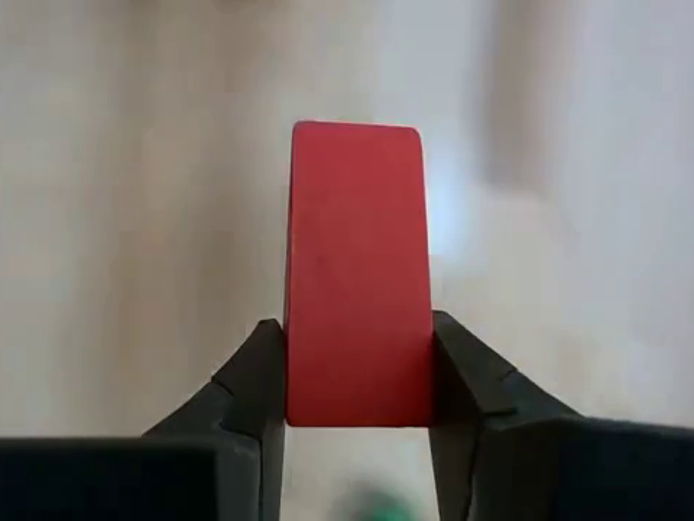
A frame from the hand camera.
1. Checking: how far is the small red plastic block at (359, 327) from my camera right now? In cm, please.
Approximately 9.5 cm.
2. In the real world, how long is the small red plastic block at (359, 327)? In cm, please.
Roughly 6.5 cm at its longest.
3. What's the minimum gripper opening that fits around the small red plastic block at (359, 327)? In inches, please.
The small red plastic block at (359, 327): about 1.2 in.
